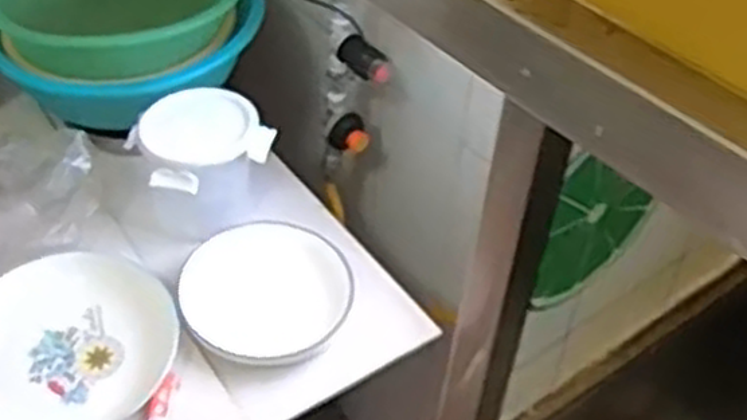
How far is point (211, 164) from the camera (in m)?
1.02
